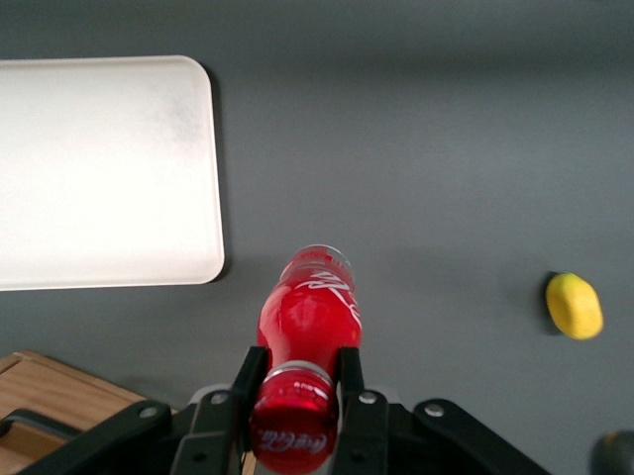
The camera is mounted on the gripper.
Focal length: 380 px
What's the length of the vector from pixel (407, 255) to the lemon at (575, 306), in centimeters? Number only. 20.3
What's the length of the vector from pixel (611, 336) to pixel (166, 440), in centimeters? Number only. 61.2
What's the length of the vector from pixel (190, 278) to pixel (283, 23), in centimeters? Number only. 32.4
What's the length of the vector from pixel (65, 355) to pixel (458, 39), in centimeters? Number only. 63.2
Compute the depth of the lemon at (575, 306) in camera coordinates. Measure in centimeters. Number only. 44.8
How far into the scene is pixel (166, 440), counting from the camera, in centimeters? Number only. 8.3
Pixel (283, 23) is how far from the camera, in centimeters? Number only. 43.1
